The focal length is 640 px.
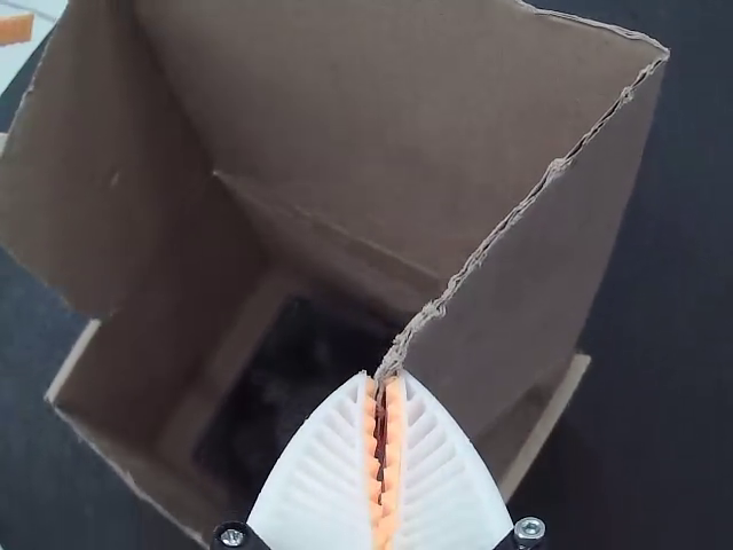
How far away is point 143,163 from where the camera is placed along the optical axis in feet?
0.728

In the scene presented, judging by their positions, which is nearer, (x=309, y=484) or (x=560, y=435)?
(x=309, y=484)

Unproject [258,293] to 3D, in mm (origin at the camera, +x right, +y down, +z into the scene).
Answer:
(-61, 3, 326)

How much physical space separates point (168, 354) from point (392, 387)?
0.182 metres

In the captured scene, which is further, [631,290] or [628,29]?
[628,29]

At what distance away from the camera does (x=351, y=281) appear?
289 millimetres

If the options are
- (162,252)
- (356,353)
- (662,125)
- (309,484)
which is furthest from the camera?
(662,125)

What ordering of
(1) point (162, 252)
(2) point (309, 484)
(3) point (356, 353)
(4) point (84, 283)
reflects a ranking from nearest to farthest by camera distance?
(2) point (309, 484) < (4) point (84, 283) < (1) point (162, 252) < (3) point (356, 353)

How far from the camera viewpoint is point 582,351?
28.4cm

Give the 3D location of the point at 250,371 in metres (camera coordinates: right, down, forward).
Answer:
(-0.057, 0.038, 0.285)

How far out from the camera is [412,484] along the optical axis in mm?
114

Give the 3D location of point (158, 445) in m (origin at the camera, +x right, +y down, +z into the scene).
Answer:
(-0.113, 0.082, 0.303)

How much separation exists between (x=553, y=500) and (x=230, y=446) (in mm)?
151

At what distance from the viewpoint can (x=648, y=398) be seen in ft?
0.882

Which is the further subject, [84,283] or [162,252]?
[162,252]

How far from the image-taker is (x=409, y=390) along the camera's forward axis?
13.6 cm

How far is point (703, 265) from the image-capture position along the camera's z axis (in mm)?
281

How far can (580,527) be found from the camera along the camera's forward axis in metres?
0.258

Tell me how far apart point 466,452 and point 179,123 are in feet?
0.568

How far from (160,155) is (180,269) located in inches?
2.35

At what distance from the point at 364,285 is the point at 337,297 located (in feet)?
0.099

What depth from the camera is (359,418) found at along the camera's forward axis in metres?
0.130

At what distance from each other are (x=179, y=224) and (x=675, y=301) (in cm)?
23.4
